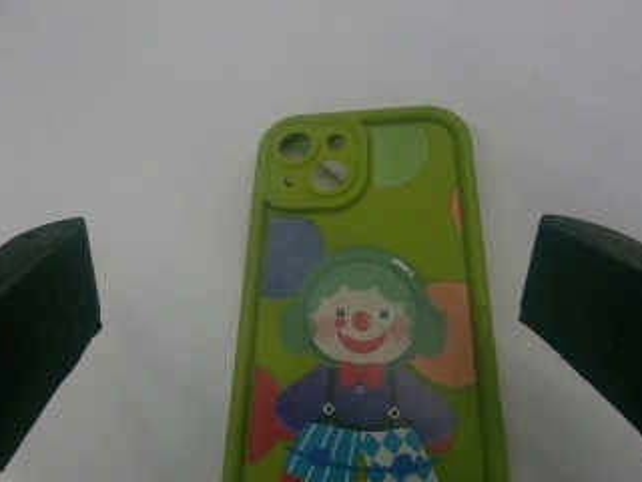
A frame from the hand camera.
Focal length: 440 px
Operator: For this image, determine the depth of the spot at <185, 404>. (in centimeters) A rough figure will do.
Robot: The depth is 14 centimeters.
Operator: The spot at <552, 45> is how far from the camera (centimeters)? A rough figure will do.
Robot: Its depth is about 18 centimeters.
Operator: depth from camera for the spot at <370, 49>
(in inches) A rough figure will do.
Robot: Roughly 8 inches.
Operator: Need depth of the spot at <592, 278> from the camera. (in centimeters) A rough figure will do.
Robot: About 8 centimeters from the camera.
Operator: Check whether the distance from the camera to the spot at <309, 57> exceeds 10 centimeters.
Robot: yes
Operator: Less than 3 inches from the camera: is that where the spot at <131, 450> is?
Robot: no
